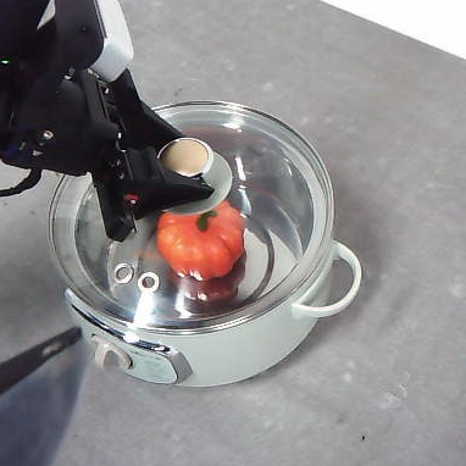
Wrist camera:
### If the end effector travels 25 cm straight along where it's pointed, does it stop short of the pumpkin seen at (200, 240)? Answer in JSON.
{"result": true}

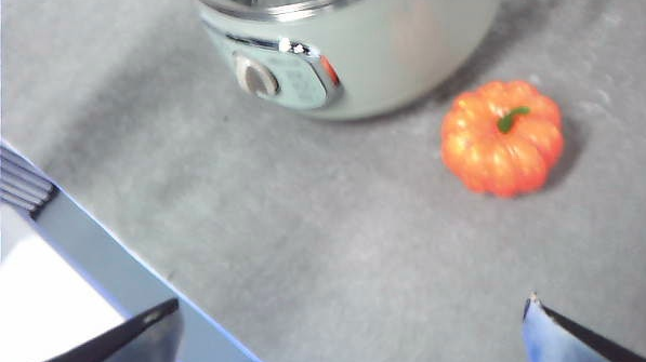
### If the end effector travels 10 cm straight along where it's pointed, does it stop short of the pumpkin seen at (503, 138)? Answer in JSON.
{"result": true}

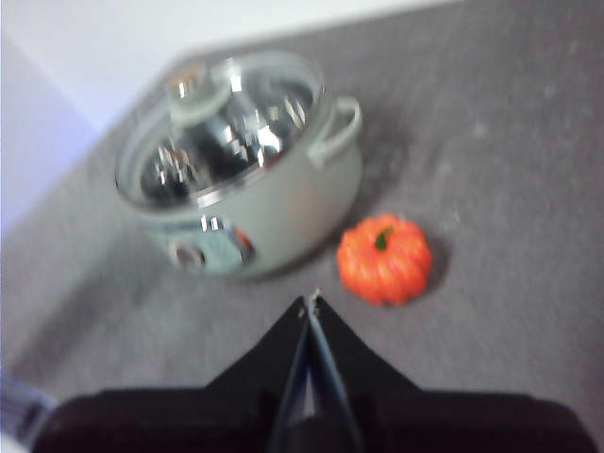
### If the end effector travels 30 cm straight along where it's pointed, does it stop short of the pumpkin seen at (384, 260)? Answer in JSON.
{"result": false}

